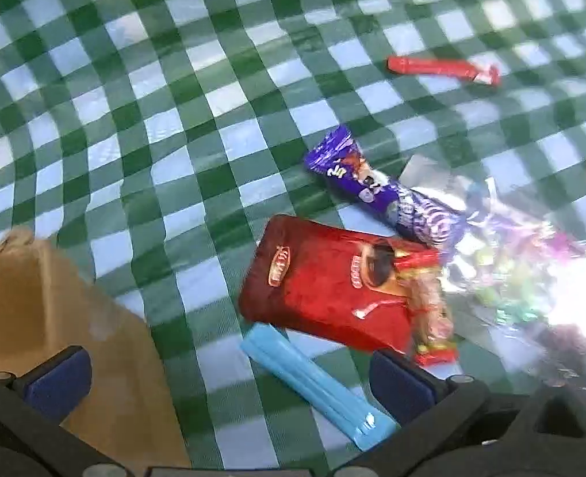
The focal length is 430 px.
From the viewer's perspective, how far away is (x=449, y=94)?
329 mm

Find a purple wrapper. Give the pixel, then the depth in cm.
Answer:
[383,195], 27.2 cm

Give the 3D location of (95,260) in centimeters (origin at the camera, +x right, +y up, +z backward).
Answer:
(-14.8, -1.7, -29.9)

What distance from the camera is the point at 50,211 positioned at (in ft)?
1.082

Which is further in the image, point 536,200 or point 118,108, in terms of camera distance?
point 118,108

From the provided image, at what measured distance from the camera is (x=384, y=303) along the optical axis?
257mm

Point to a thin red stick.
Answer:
(439, 68)

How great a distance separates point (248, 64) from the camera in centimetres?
36.7

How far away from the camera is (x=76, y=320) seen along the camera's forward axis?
164 millimetres

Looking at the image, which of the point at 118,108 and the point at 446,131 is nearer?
the point at 446,131

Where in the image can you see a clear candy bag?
(526,276)

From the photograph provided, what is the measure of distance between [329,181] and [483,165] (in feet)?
0.393

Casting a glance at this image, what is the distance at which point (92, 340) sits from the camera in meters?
0.172

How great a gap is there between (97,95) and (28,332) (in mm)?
248

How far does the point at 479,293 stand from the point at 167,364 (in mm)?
209

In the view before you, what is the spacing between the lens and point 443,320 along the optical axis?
245 millimetres

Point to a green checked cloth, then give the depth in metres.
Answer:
(129,52), 0.359 metres

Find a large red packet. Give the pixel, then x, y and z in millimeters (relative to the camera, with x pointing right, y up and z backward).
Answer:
(330, 288), at (24, -31, -266)

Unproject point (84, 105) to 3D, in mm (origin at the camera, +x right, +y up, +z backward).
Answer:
(-199, 131, -365)

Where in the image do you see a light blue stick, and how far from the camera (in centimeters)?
(313, 391), 24.1 centimeters

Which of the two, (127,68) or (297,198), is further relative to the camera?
(127,68)

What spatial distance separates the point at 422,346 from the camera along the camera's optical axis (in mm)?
243

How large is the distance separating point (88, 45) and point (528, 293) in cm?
41.5
